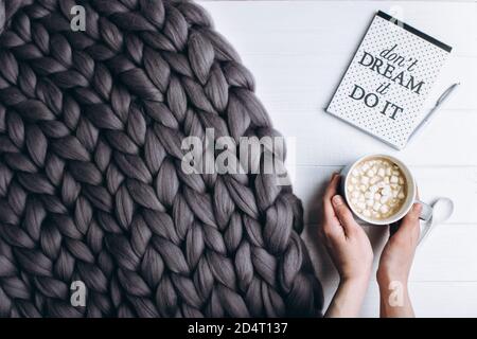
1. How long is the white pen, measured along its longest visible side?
About 13 centimetres.
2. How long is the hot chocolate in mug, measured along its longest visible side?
About 16 centimetres.
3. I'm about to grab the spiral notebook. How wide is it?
Approximately 14 centimetres.
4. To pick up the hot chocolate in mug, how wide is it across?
It's about 11 centimetres across.
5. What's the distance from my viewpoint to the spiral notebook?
127 centimetres, roughly.
